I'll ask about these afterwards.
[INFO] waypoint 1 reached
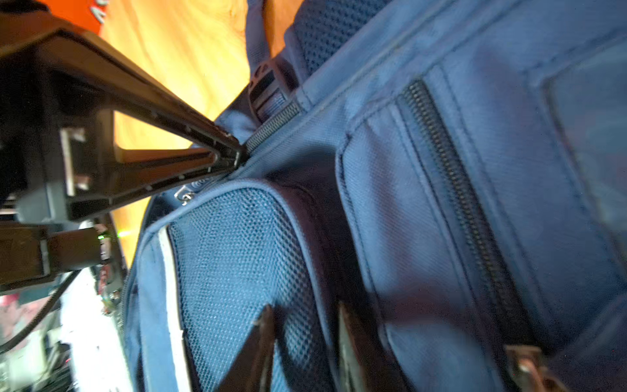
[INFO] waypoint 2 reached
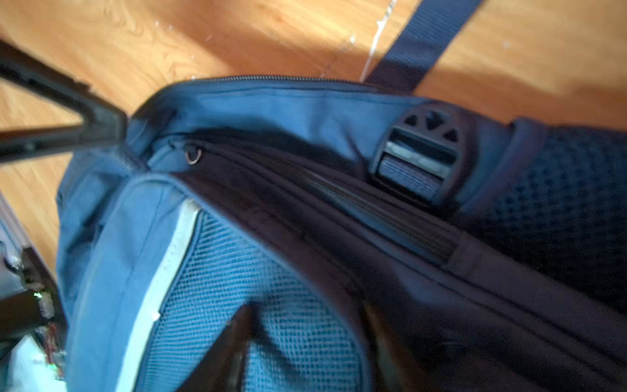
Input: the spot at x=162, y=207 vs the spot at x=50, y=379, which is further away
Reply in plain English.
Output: Between the spot at x=162, y=207 and the spot at x=50, y=379, the more distant from the lens is the spot at x=50, y=379.
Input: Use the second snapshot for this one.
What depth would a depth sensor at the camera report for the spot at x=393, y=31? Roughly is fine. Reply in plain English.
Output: Relative to the camera, the spot at x=393, y=31 sits at a depth of 12cm.
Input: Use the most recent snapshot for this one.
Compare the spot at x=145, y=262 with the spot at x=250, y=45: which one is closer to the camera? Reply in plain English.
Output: For the spot at x=145, y=262 versus the spot at x=250, y=45, closer to the camera is the spot at x=145, y=262.
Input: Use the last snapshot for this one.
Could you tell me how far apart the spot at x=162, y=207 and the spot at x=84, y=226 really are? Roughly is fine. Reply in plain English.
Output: The spot at x=162, y=207 and the spot at x=84, y=226 are 8cm apart.
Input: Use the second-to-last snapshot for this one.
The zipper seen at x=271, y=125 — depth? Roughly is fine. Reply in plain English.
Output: Measured from the camera, the zipper seen at x=271, y=125 is 12cm away.
